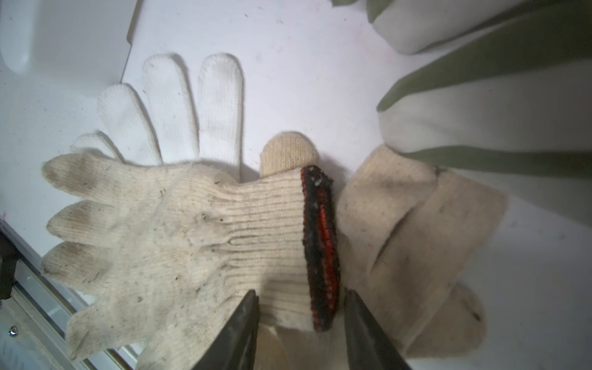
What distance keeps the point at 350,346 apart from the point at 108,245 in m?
0.162

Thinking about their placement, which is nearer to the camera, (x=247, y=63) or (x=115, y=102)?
(x=247, y=63)

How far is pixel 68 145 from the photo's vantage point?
0.167 metres

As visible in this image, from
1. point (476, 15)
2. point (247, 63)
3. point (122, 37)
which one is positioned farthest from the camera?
point (122, 37)

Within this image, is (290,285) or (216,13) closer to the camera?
(290,285)

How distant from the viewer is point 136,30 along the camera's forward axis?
0.139m

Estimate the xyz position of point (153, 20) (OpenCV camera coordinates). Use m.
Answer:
(-0.094, -0.099, 0.134)

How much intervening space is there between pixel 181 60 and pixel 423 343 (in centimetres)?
18.5

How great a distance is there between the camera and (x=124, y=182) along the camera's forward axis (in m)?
0.139

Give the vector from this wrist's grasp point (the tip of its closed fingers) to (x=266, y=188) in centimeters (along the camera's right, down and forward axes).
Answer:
(-1.6, -4.8, 0.8)

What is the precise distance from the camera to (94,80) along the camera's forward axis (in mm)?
141

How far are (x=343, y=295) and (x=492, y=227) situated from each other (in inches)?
2.64

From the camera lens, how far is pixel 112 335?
5.31 inches

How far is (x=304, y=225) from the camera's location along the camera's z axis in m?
0.092

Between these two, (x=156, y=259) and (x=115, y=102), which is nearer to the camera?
(x=156, y=259)

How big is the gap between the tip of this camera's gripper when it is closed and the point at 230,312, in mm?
37

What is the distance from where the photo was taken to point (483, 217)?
0.085 meters

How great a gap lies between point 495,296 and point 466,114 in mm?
79

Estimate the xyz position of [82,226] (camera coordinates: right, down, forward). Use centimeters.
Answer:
(-14.5, 2.7, 13.9)

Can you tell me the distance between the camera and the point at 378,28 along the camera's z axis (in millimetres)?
92

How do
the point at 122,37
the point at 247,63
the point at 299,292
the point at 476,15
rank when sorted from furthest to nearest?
the point at 122,37 → the point at 247,63 → the point at 299,292 → the point at 476,15

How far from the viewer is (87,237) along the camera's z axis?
0.458 ft

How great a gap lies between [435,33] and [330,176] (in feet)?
0.217

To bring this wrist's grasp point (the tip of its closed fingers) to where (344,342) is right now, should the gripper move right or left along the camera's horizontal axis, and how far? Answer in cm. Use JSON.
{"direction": "right", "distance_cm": 1.9}

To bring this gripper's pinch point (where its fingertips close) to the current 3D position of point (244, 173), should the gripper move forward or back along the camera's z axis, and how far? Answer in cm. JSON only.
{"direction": "forward", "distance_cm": 2.6}

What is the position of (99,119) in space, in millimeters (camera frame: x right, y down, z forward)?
(-149, -45, 155)

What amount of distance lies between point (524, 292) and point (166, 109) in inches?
7.97
